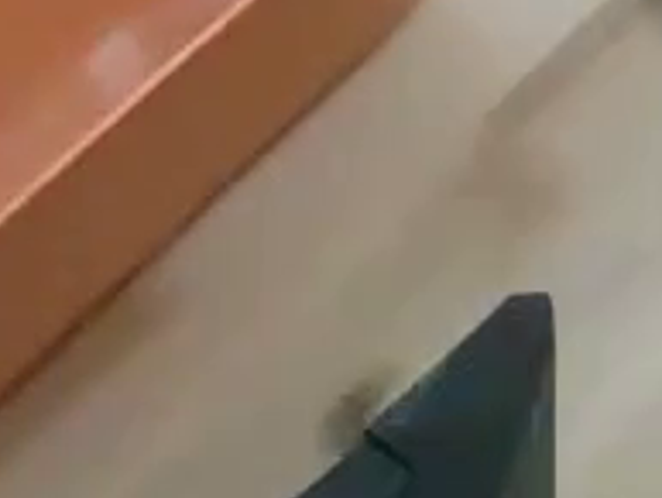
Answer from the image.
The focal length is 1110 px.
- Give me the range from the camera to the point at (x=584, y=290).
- about 11.6 inches
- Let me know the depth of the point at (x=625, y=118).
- about 12.2 inches
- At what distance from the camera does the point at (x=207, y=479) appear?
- about 12.0 inches
